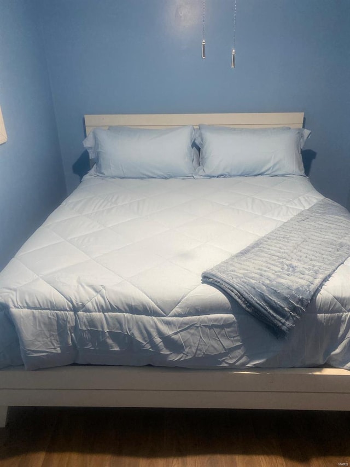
range the white headboard at (x=196, y=120) to the pillow sham at (x=250, y=151)	0.54 metres.
camera-to-pillow sham at (x=250, y=151) distance	3.21 metres.
the white headboard tip-to-tip length	1.62 metres.
